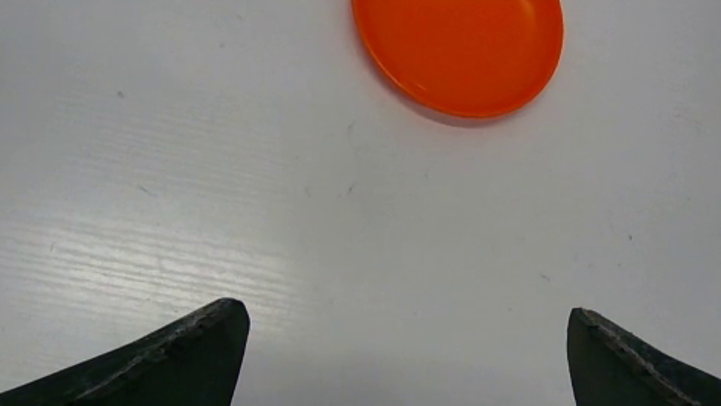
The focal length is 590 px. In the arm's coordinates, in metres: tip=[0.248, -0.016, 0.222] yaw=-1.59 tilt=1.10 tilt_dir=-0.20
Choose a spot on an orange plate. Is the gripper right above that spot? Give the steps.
Orange plate: pixel (459, 18)
Going straight down, the gripper lands at: (299, 341)
Error right in the picture ~ 0.095 m
Error up in the picture ~ 0.218 m
Picture right, in the arm's axes = (cos(yaw), sin(yaw)) = (cos(-1.59), sin(-1.59)) = (-0.019, -1.000)
Picture up, in the arm's axes = (-sin(yaw), cos(yaw)) = (1.000, -0.019)
Move = error right * picture right + error up * picture up = 0.095 * (-0.019, -1.000) + 0.218 * (1.000, -0.019) = (0.216, -0.099) m
Goal = tip + move = (0.248, -0.016) + (0.216, -0.099) = (0.464, -0.115) m
Length of the move = sqrt(0.216**2 + (-0.099)**2) = 0.238 m
Lined up (within 0.02 m)? 0.238 >= 0.02, so no
